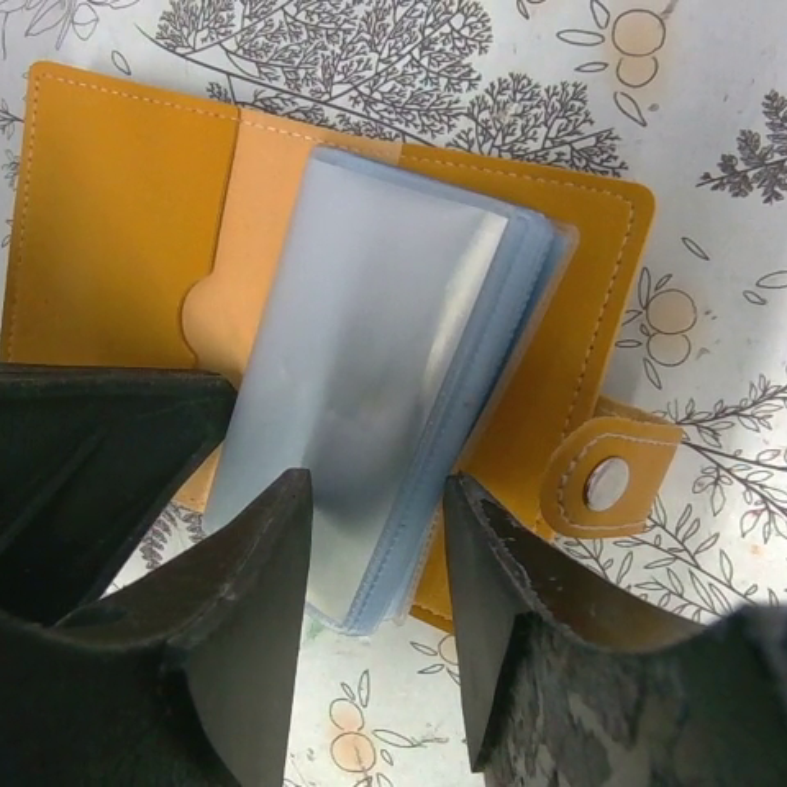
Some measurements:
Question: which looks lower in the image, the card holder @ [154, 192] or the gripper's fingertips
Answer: The gripper's fingertips are lower in the image.

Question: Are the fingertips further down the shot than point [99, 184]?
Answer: Yes.

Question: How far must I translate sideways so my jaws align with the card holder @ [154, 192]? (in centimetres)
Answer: That's 5.6 centimetres to the left.

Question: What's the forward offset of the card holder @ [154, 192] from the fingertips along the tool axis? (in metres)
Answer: About 0.072 metres along the axis.

